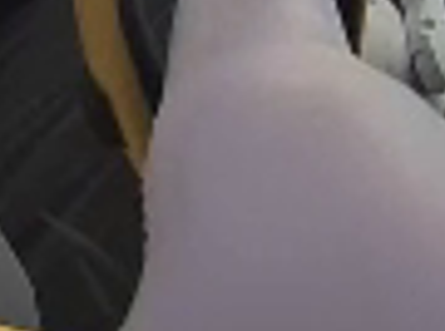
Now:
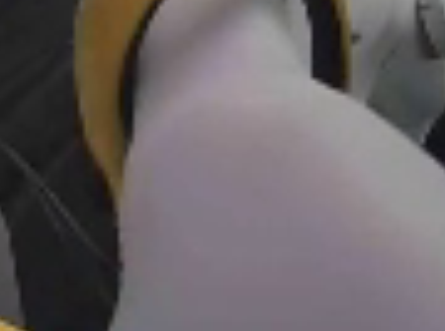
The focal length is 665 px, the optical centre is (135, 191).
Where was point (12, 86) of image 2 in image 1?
[25, 136]
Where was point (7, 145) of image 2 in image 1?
[23, 196]
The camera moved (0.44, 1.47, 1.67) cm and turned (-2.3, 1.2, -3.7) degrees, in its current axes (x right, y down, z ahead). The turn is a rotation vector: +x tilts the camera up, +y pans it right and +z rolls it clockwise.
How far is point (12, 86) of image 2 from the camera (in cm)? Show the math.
Same point in image 1: (25, 136)
Lens distortion: too large to triangulate
Estimated depth ≈ 189.7 cm
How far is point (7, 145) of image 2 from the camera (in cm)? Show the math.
Same point in image 1: (23, 196)
Lens distortion: too large to triangulate
Estimated depth ≈ 169.1 cm
